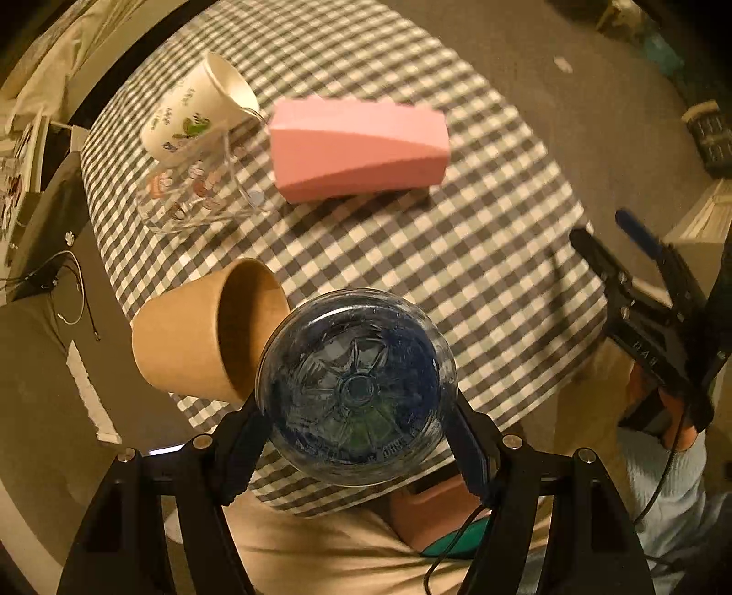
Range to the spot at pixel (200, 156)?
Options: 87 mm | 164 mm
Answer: 164 mm
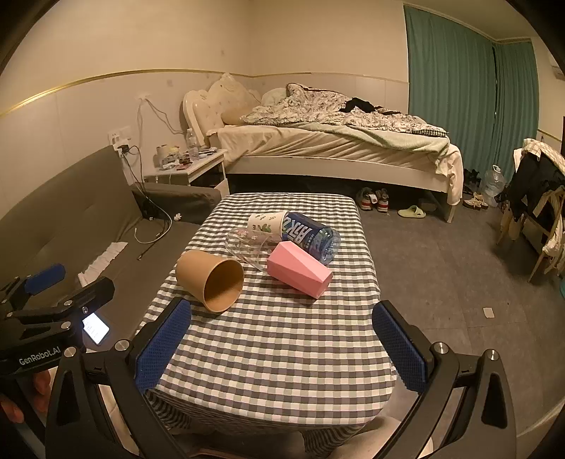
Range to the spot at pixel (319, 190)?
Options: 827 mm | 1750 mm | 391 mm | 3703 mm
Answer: 1750 mm
